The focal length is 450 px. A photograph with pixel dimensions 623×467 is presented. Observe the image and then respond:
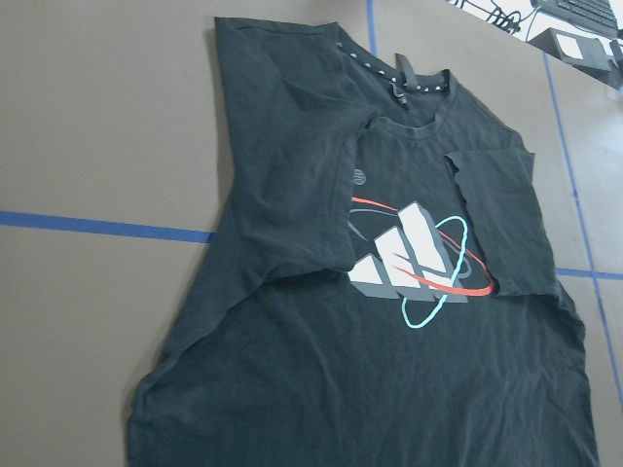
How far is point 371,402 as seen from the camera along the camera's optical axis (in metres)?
0.359

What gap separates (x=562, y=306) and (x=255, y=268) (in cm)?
35.8

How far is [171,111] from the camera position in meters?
0.324

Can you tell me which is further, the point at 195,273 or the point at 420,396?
the point at 420,396

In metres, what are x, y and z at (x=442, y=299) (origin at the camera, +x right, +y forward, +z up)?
(0.120, 0.416, -0.058)

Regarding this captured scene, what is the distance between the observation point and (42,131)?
281mm

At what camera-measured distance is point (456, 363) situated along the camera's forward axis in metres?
0.410

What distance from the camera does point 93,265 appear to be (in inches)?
11.17

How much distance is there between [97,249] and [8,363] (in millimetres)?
80

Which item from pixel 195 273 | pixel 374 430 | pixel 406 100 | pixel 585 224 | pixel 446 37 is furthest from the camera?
pixel 585 224

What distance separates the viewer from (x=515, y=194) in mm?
495

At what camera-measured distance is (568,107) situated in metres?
0.577

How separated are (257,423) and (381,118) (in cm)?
27.9

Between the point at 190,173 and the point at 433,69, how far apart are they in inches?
11.18

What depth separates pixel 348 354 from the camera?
1.176 feet

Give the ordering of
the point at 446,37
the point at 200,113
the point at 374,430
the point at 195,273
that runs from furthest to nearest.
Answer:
1. the point at 446,37
2. the point at 374,430
3. the point at 200,113
4. the point at 195,273

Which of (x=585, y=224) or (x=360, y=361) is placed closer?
(x=360, y=361)

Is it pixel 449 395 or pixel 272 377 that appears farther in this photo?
pixel 449 395

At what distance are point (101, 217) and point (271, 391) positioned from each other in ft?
0.541

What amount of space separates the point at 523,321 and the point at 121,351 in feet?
1.254

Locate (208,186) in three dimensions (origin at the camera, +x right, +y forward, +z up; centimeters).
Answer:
(-7.5, 32.9, 3.6)

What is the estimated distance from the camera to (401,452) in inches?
14.36

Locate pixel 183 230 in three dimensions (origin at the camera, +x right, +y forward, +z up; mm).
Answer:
(-89, 315, 4)
